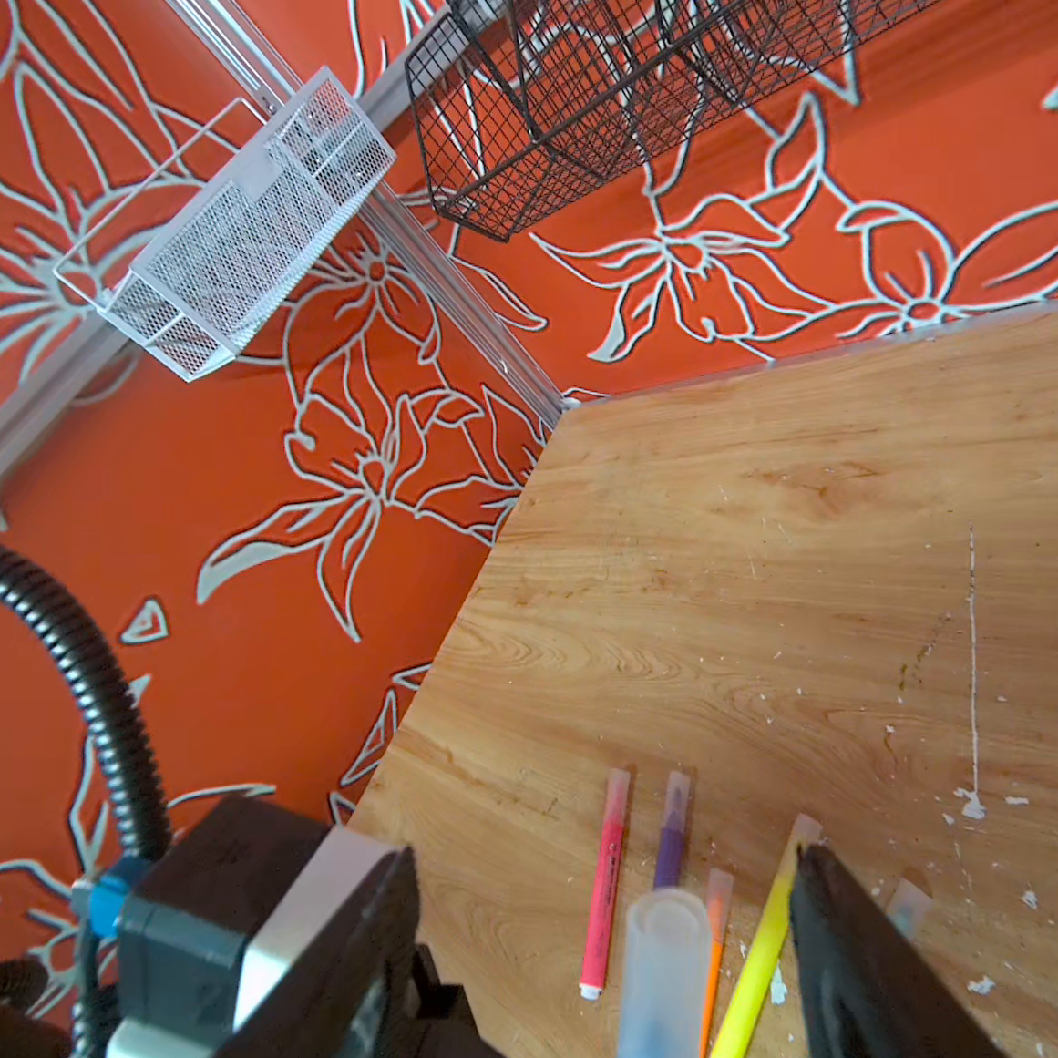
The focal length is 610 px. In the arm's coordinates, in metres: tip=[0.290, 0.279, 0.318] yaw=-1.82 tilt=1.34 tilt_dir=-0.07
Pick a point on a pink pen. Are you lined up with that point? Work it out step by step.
Pink pen: pixel (605, 899)
Going straight down, the gripper lands: below the image
Error right in the image ≈ -0.215 m
Error up in the image ≈ 0.109 m
Image right, in the arm's axes = (cos(yaw), sin(yaw)) = (cos(-1.82), sin(-1.82)) = (-0.247, -0.969)
Image up, in the arm's axes = (-sin(yaw), cos(yaw)) = (0.969, -0.247)
Move = error right × image right + error up × image up = -0.215 × (-0.247, -0.969) + 0.109 × (0.969, -0.247) = (0.159, 0.181) m
New position = tip + move = (0.290, 0.279) + (0.159, 0.181) = (0.449, 0.460) m
Distance to move = √(0.159² + 0.181²) = 0.241 m
Lined up (within 0.02 m)? 0.241 ≥ 0.02, so no
